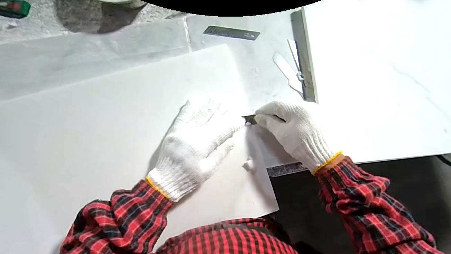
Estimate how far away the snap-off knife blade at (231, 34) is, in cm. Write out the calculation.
Edge pixels: (205, 29), (258, 36)
Real size ~ 9.9 cm
Apparent size = sqrt((258 - 205)**2 + (36 - 29)**2) = 53 px
Focal length ~ 210 px
Depth = focal length * real size / apparent size = 210 * 9.9 / 53 = 39.2 cm
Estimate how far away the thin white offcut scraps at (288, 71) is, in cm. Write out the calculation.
Edge pixels: (289, 39), (303, 99)
Real size ~ 11.7 cm
Apparent size = sqrt((303 - 289)**2 + (99 - 39)**2) = 62 px
Depth = focal length * real size / apparent size = 210 * 11.7 / 62 = 39.6 cm
